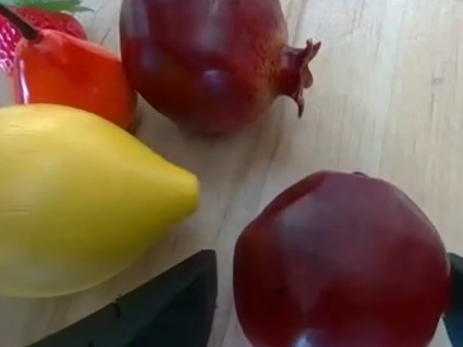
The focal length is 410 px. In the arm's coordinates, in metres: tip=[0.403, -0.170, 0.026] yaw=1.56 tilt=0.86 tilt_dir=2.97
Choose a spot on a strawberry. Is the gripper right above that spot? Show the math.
Strawberry: at (1, 42)
Going straight down, the gripper lands at: (324, 275)
Error right in the image ≈ -0.098 m
Error up in the image ≈ 0.065 m
Image right, in the arm's axes = (cos(yaw), sin(yaw)) = (cos(1.56), sin(1.56)) = (0.011, 1.000)
Image up, in the arm's axes = (-sin(yaw), cos(yaw)) = (-1.000, 0.011)
Move = error right · image right + error up · image up = -0.098 · (0.011, 1.000) + 0.065 · (-1.000, 0.011) = (-0.066, -0.097) m
Goal = tip + move = (0.403, -0.170) + (-0.066, -0.097) = (0.337, -0.267) m
Distance to move = √((-0.066)² + (-0.097)²) = 0.117 m
Lined up (within 0.02 m)? 0.117 ≥ 0.02, so no
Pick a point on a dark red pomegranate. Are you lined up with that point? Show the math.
Dark red pomegranate: at (341, 294)
Going straight down, the gripper lands at: (324, 275)
Error right in the image ≈ -0.005 m (as if seen from straight overhead; perspective puts the point's pixel right of the landing spot)
Error up in the image ≈ -0.013 m
Image right, in the arm's axes = (cos(yaw), sin(yaw)) = (cos(1.56), sin(1.56)) = (0.011, 1.000)
Image up, in the arm's axes = (-sin(yaw), cos(yaw)) = (-1.000, 0.011)
Move = error right · image right + error up · image up = -0.005 · (0.011, 1.000) + (-0.013) · (-1.000, 0.011) = (0.013, -0.005) m
Goal = tip + move = (0.403, -0.170) + (0.013, -0.005) = (0.416, -0.175) m
Distance to move = √(0.013² + (-0.005)²) = 0.014 m
Lined up (within 0.02 m)? 0.014 < 0.02, so yes
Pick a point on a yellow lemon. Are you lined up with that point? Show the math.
Yellow lemon: at (43, 200)
Going straight down, the gripper lands at: (324, 275)
Error right in the image ≈ -0.067 m
Error up in the image ≈ 0.007 m
Image right, in the arm's axes = (cos(yaw), sin(yaw)) = (cos(1.56), sin(1.56)) = (0.011, 1.000)
Image up, in the arm's axes = (-sin(yaw), cos(yaw)) = (-1.000, 0.011)
Move = error right · image right + error up · image up = -0.067 · (0.011, 1.000) + 0.007 · (-1.000, 0.011) = (-0.008, -0.067) m
Goal = tip + move = (0.403, -0.170) + (-0.008, -0.067) = (0.395, -0.237) m
Distance to move = √((-0.008)² + (-0.067)²) = 0.067 m
Lined up (within 0.02 m)? 0.067 ≥ 0.02, so no
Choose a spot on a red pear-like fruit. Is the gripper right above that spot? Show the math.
Red pear-like fruit: at (74, 75)
Going straight down, the gripper lands at: (324, 275)
Error right in the image ≈ -0.069 m
Error up in the image ≈ 0.045 m
Image right, in the arm's axes = (cos(yaw), sin(yaw)) = (cos(1.56), sin(1.56)) = (0.011, 1.000)
Image up, in the arm's axes = (-sin(yaw), cos(yaw)) = (-1.000, 0.011)
Move = error right · image right + error up · image up = -0.069 · (0.011, 1.000) + 0.045 · (-1.000, 0.011) = (-0.046, -0.069) m
Goal = tip + move = (0.403, -0.170) + (-0.046, -0.069) = (0.357, -0.239) m
Distance to move = √((-0.046)² + (-0.069)²) = 0.083 m
Lined up (within 0.02 m)? 0.083 ≥ 0.02, so no
